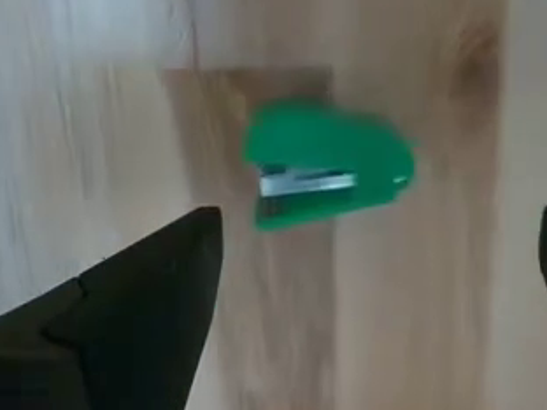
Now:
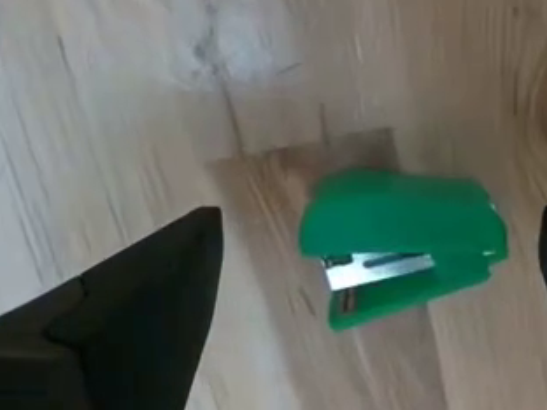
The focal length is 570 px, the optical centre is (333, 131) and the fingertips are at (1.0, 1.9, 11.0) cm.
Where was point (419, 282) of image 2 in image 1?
[335, 198]
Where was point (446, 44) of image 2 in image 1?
[389, 4]
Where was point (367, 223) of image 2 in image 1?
[305, 140]
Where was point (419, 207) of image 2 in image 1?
[349, 135]
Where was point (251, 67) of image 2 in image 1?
out of view
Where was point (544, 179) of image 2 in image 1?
[445, 129]
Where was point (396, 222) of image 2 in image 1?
[328, 143]
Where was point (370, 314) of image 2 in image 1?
[287, 221]
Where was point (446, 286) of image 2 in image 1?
[356, 204]
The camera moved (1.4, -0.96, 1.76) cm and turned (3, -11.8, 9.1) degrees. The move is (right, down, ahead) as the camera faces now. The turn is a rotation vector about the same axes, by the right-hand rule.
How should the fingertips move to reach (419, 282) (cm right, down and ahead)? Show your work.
Match in image 1: (335, 198)
Lens distortion: small
Without the rotation = (335, 198) rotated by (-3, 11.8, -9.1) degrees = (468, 220)
Shift in y = 220 − 282 = -62 px
Pixels from centre = 220 − 131 = 89 px
Depth = (focal length × move down − pixels from centre × move ahead) / shift = (570 × (-0.96) − 89 × 1.76) / (-62) = (-547.2 − 156.64) / (-62) = -703.84 / (-62) = 11.4 cm
Right of the camera = (x − centre x) × depth / focal length = (419 − 333) × 11.4 / 570 = 1.7 cm
Down from the camera = (y − centre y) × depth / focal length = (282 − 131) × 11.4 / 570 = 3.0 cm
From the fingertips = (right, down, depth) − fingertips = (1.7, 3.0, 11.4) − (1.0, 1.9, 11.0) = (0.7, 1.1, 0.4) cm
Would the fingertips close on that exact spot? maybe
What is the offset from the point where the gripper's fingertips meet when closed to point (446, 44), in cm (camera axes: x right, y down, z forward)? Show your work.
Match in image 1: (389, 4)
Lens distortion: small
Without the rotation = (389, 4) rotated by (-3, 11.8, -9.1) degrees = (490, 14)
Shift in x = 490 − 446 = 44 px
Pixels from centre = 490 − 333 = 157 px
Depth = (focal length × move right − pixels from centre × move ahead) / shift = (570 × 1.4 − 157 × 1.76) / 44 = (798 − 276.32) / 44 = 521.68 / 44 = 11.9 cm
Right of the camera = (x − centre x) × depth / focal length = (446 − 333) × 11.9 / 570 = 2.4 cm
Down from the camera = (y − centre y) × depth / focal length = (44 − 131) × 11.9 / 570 = -1.8 cm
From the fingertips = (right, down, depth) − fingertips = (2.4, -1.8, 11.9) − (1.0, 1.9, 11.0) = (1.4, -3.7, 0.9) cm
Would the fingertips close on that exact spot? no
